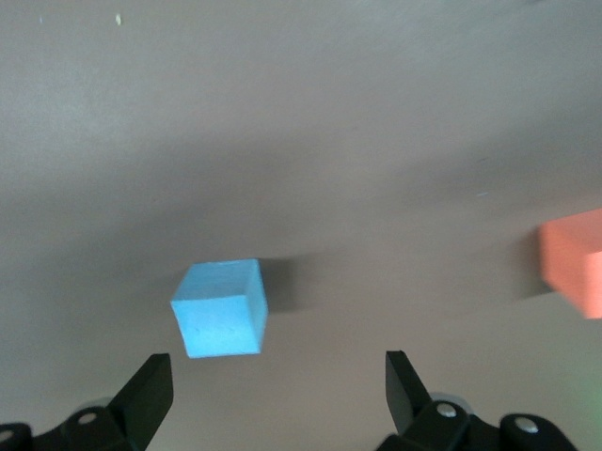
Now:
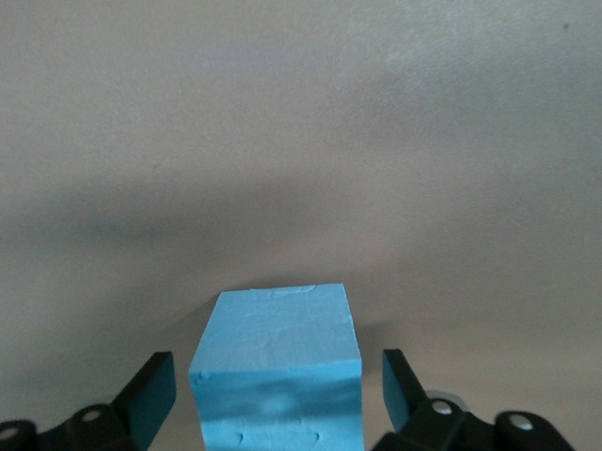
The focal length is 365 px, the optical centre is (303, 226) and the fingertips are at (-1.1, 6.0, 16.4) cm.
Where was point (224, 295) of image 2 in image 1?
[194, 263]
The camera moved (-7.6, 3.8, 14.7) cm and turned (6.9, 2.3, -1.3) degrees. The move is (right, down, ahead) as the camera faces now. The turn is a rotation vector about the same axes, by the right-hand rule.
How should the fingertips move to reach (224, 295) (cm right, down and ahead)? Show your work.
Match in image 1: (194, 263)
Lens distortion: small
Corrected for the turn = (194, 263) rotated by (-6.9, -2.3, 1.3) degrees = (174, 306)
Shift in x = 174 - 224 = -50 px
Pixels from centre = 174 - 303 = -129 px
Depth = (focal length × move right - pixels from centre × move ahead) / shift = (365 × (-7.6) - (-129) × 14.7) / (-50) = (-2774 - (-1896.3)) / (-50) = -877.7 / (-50) = 17.6 cm
Right of the camera = (x - centre x) × depth / focal length = (224 - 303) × 17.6 / 365 = -3.8 cm
Down from the camera = (y - centre y) × depth / focal length = (295 - 226) × 17.6 / 365 = 3.3 cm
From the fingertips = (right, down, depth) - fingertips = (-3.8, 3.3, 17.6) - (-1.1, 6.0, 16.4) = (-2.7, -2.7, 1.2) cm
Between the fingers? no
